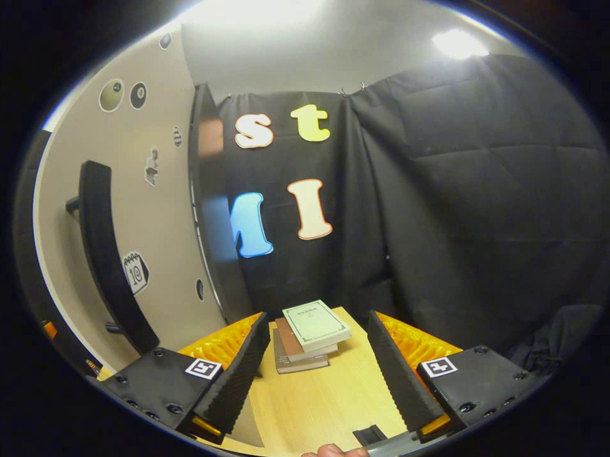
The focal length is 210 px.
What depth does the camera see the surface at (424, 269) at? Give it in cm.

64.6

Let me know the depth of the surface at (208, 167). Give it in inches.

15.8

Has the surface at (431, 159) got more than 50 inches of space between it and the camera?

No.

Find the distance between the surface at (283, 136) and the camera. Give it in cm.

85.8

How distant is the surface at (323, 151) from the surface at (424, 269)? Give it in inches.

29.0

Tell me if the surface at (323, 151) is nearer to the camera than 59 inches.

Yes.

